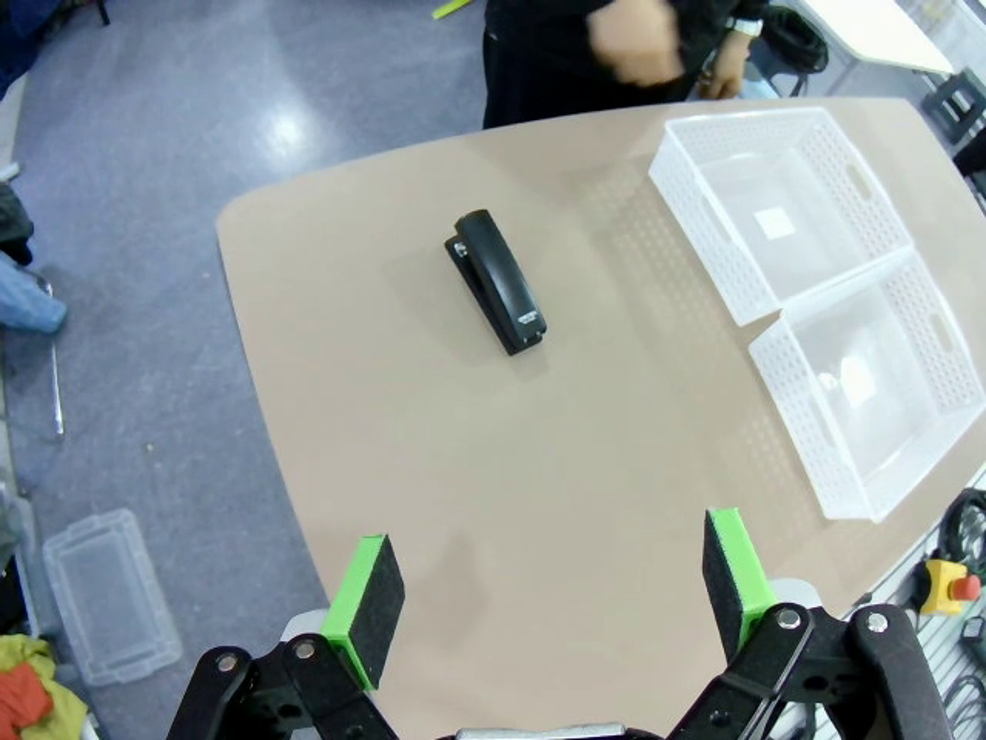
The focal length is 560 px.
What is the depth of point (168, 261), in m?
1.389
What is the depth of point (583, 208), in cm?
53.0
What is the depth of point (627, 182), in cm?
55.2
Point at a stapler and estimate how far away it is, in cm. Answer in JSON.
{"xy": [499, 282], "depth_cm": 43.5}
